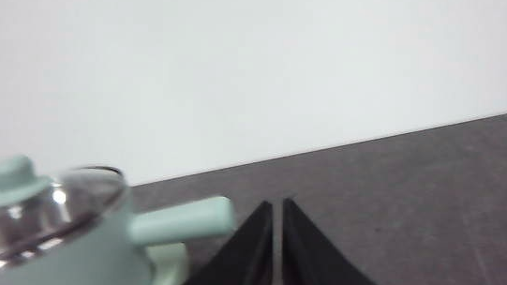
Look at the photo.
Please give the horizontal and the vertical move that line up the jaws with the pot at 53,274. (Unit: inches)
Move 6.0 inches left and 5.3 inches down.
How much does the wrist need to advance for the fingertips to be even with the pot at 53,274, in inches?
Looks like 5.0 inches.
